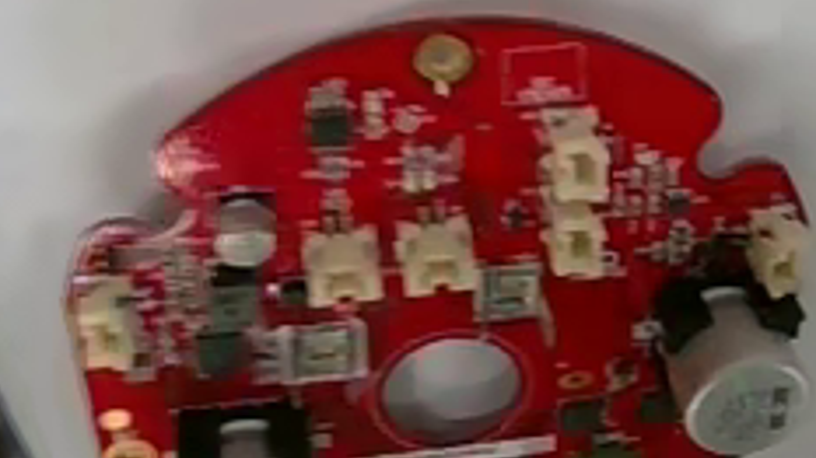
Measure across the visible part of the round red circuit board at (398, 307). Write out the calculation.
Actual size ≈ 9.1 cm
Endpoints: (84, 381), (803, 214)
Apparent size = √((803 - 84)² + (381 - 214)²) = 738 px
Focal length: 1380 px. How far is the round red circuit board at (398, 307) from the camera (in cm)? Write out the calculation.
Distance = focal length · actual size / apparent size = 1380 · 9.1 / 738 = 17.0 cm
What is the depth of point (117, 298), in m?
0.161
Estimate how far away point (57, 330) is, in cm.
17.5
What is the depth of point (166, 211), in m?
0.168
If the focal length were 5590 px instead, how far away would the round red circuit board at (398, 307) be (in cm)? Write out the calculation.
Distance = focal length · actual size / apparent size = 5590 · 9.1 / 738 = 68.9 cm
